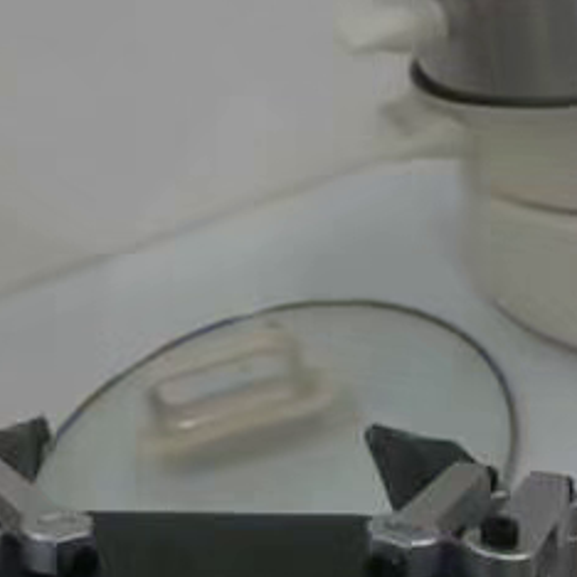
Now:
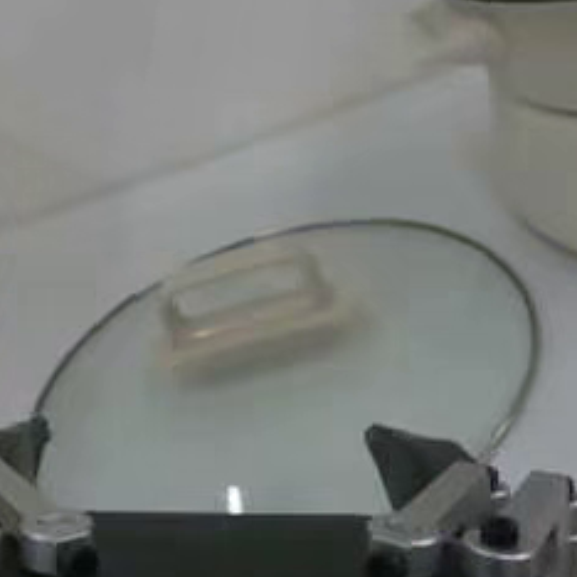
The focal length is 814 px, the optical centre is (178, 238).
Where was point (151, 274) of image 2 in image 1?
[135, 353]
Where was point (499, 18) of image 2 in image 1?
[468, 118]
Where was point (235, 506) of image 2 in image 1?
out of view
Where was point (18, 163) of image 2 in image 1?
out of view
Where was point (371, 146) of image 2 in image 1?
[346, 222]
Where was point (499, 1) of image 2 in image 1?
[468, 103]
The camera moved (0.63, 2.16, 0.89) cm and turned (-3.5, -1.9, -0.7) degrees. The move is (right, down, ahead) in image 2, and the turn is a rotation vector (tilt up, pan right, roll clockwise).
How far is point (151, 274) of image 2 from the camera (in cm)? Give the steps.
Same point in image 1: (135, 353)
Lens distortion: small
Without the rotation = (135, 353) rotated by (3.5, 1.9, 0.7) degrees = (161, 302)
Disparity in y = 302 - 274 = 28 px
Pixels from centre = 302 - 238 = 64 px
Depth = (focal length * move down - pixels from centre * move ahead) / disparity = (814 * 2.16 - 64 * 0.89) / 28 = (1758.24 - 56.96) / 28 = 1701.28 / 28 = 60.8 cm
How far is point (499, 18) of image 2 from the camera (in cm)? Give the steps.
Same point in image 1: (468, 118)
Lens distortion: small
Without the rotation = (468, 118) rotated by (3.5, 1.9, 0.7) degrees = (504, 69)
Disparity in y = 69 - 18 = 51 px
Pixels from centre = 69 - 238 = -169 px
Depth = (focal length * move down - pixels from centre * move ahead) / disparity = (814 * 2.16 - (-169) * 0.89) / 51 = (1758.24 - (-150.41)) / 51 = 1908.65 / 51 = 37.4 cm
